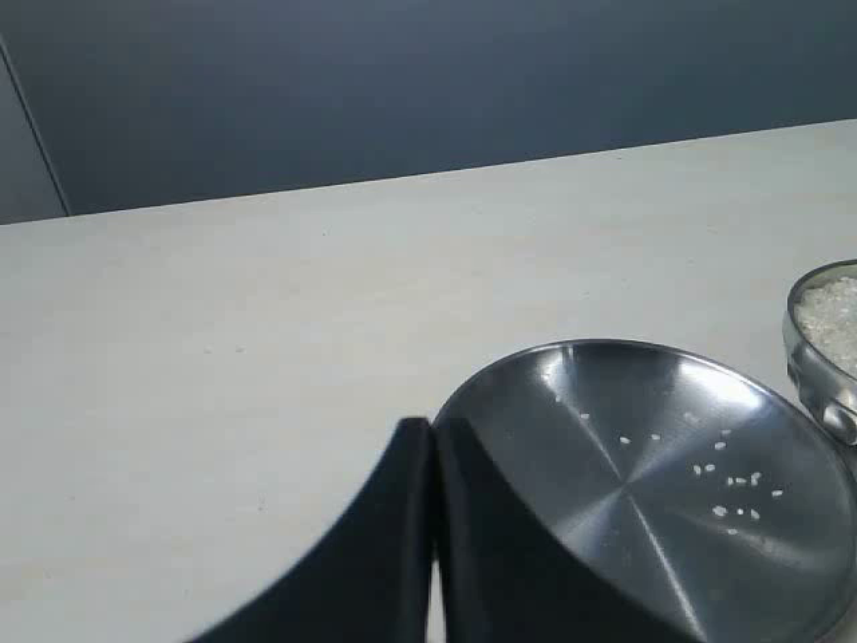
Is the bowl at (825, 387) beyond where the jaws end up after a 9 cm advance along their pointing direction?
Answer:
Yep.
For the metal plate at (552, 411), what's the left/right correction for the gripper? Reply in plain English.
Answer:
Roughly 7.0 cm to the right.
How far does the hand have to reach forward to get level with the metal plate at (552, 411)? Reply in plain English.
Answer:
Approximately 22.6 cm.
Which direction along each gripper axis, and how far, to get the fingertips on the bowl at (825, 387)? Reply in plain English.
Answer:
It's 18.5 cm to the right, 8.0 cm down and 17.6 cm forward in the gripper's frame.
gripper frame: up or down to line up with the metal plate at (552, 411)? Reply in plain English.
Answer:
You'd move down.
